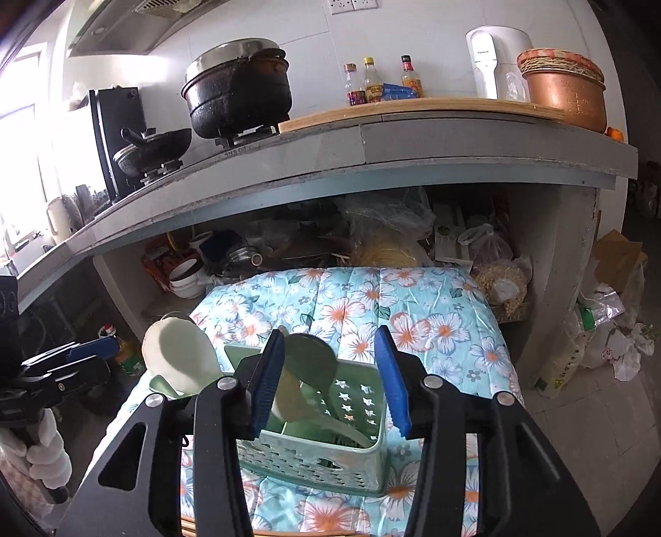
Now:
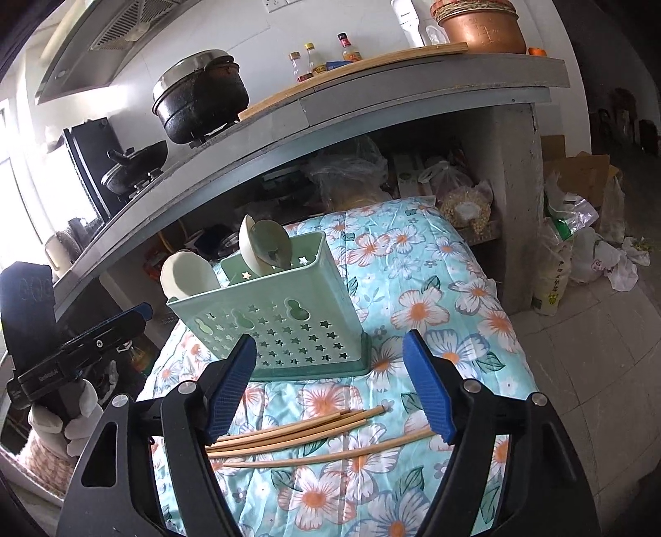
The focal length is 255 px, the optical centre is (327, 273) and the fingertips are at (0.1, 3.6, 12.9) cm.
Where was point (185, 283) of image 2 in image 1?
[175, 357]
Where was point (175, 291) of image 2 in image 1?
[161, 366]
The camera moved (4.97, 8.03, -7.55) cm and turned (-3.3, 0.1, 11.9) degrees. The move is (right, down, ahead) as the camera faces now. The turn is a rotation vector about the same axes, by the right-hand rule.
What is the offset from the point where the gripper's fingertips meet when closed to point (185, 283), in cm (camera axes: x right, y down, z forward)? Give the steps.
Same point in image 1: (175, 357)
Lens distortion: too large to triangulate
Estimated depth ≈ 27.4 cm
Right of the camera ≈ -17.2 cm
Down from the camera ≈ 1.3 cm
Offset = (right, down, depth) − fingertips = (-17.2, 1.3, 27.4) − (0.1, 3.6, 12.9) = (-17.3, -2.3, 14.5) cm
Is that point where the fingertips would close? no
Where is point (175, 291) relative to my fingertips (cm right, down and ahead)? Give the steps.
Same point in image 1: (161, 366)
Lens distortion: too large to triangulate
Estimated depth ≈ 26.4 cm
Right of the camera ≈ -18.1 cm
Down from the camera ≈ 2.2 cm
Offset = (right, down, depth) − fingertips = (-18.1, 2.2, 26.4) − (0.1, 3.6, 12.9) = (-18.2, -1.4, 13.5) cm
Is that point where the fingertips would close? no
